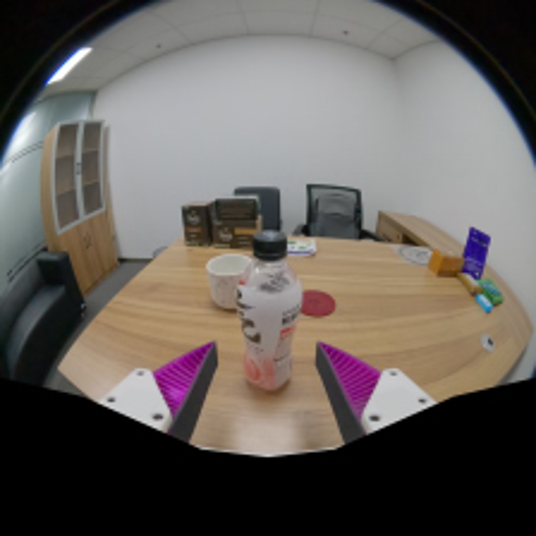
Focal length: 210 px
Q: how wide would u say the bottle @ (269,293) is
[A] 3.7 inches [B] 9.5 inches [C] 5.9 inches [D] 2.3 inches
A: [D]
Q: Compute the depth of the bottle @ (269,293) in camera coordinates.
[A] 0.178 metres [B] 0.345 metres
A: [A]
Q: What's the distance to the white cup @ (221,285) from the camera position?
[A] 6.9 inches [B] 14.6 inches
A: [B]
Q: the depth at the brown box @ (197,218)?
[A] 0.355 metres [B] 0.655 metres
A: [B]
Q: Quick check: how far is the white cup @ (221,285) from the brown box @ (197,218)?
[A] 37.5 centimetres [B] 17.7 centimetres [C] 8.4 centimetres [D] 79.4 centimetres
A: [A]
